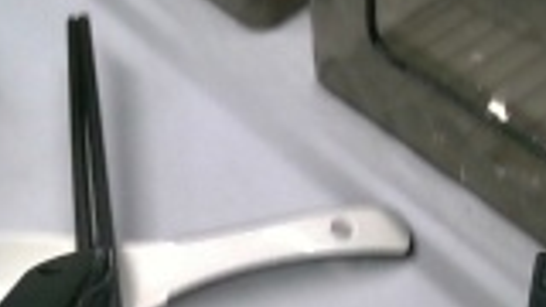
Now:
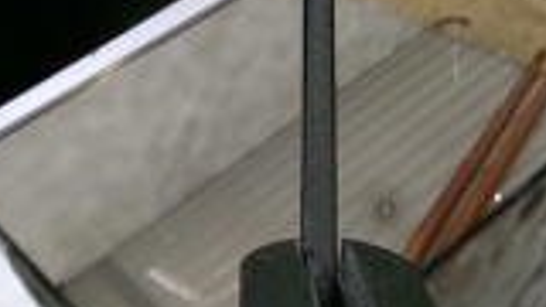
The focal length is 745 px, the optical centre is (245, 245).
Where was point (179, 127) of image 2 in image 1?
out of view
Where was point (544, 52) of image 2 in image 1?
out of view
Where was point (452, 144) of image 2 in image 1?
out of view
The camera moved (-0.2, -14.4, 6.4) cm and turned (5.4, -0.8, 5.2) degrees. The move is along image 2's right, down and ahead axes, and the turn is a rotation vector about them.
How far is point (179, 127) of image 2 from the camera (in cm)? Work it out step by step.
In image 1: out of view, so can't triangulate
Estimated depth ≈ 31.0 cm
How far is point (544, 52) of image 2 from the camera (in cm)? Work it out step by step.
In image 1: out of view, so can't triangulate
Estimated depth ≈ 34.3 cm
